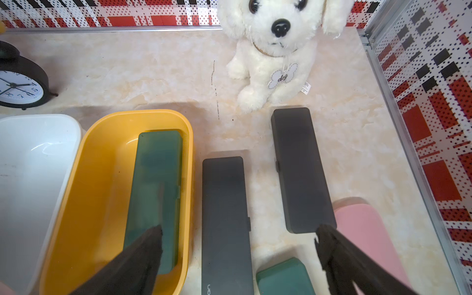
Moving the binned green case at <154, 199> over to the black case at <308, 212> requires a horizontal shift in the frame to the right.
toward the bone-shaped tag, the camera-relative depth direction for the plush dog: farther
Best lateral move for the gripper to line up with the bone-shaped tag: right.
